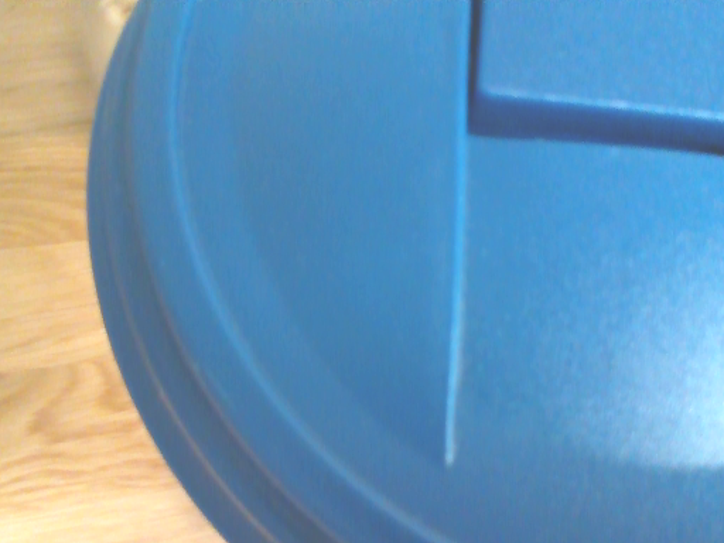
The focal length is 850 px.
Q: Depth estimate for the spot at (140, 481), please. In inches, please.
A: 12.0
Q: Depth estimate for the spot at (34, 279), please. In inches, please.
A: 13.0
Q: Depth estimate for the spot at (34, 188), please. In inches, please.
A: 13.6
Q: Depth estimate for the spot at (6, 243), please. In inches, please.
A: 13.2
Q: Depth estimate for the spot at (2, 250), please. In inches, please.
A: 13.1
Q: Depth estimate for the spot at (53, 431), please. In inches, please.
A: 12.1
